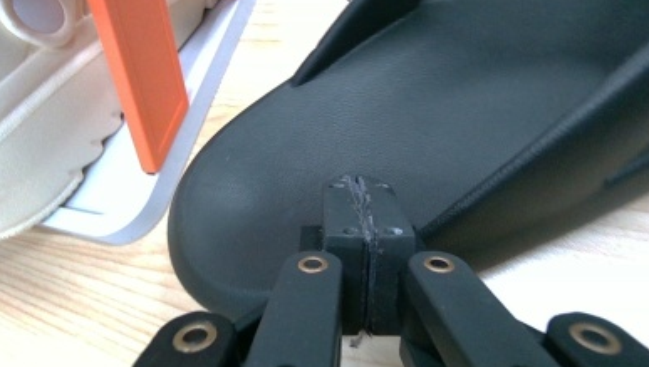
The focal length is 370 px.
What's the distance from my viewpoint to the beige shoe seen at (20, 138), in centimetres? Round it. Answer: 14
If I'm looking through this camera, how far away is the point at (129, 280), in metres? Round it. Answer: 0.15
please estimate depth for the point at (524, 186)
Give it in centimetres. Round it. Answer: 8
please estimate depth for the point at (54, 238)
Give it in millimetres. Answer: 173
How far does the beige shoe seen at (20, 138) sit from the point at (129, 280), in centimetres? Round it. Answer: 7
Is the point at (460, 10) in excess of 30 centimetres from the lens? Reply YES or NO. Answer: NO
